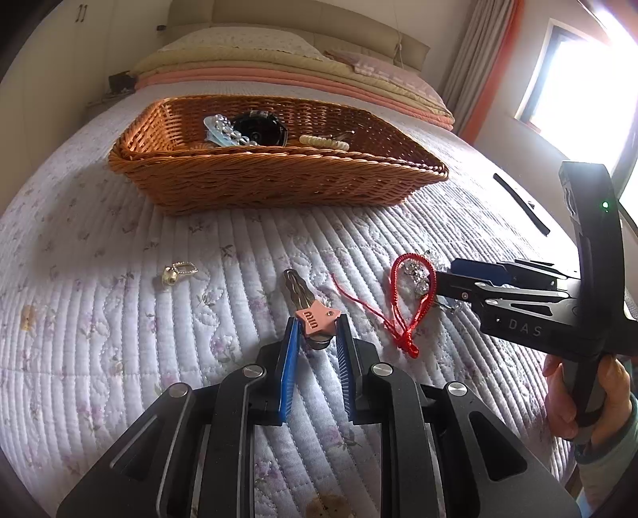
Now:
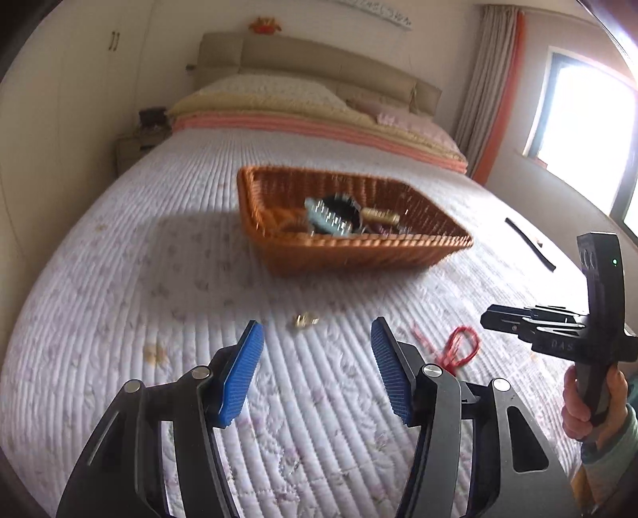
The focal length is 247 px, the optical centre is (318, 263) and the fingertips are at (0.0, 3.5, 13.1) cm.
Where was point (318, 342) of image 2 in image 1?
[188, 304]
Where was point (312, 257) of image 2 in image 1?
[200, 183]
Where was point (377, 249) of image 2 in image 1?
[295, 167]
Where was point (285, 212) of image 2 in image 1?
[200, 143]
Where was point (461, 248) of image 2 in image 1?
[431, 181]
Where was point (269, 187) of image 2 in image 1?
[189, 119]
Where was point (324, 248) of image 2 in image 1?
[212, 165]
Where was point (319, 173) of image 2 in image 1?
[249, 98]
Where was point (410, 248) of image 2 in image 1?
[346, 167]
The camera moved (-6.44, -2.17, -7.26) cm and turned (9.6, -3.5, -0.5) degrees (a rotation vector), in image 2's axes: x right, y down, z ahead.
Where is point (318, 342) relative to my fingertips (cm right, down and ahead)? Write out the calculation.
Match in image 1: (188, 304)
Lens distortion: too large to triangulate
Depth by eye ≈ 19.1 cm
Right of the camera ≈ -0.1 cm
Down from the camera ≈ 6.3 cm
From the fingertips = (right, down, depth) - fingertips = (-0.1, 6.3, 19.1) - (0.0, 3.5, 13.1) = (-0.1, 2.8, 6.0) cm
Between the fingers? no
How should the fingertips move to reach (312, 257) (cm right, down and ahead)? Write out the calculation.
Match in image 1: (200, 183)
Lens distortion: too large to triangulate
Depth by eye ≈ 21.4 cm
Right of the camera = (x - centre x) * depth / focal length = (312 - 318) * 21.4 / 247 = -0.5 cm
Down from the camera = (y - centre y) * depth / focal length = (257 - 263) * 21.4 / 247 = -0.5 cm
From the fingertips = (right, down, depth) - fingertips = (-0.5, -0.5, 21.4) - (0.0, 3.5, 13.1) = (-0.5, -4.0, 8.3) cm
Between the fingers? no
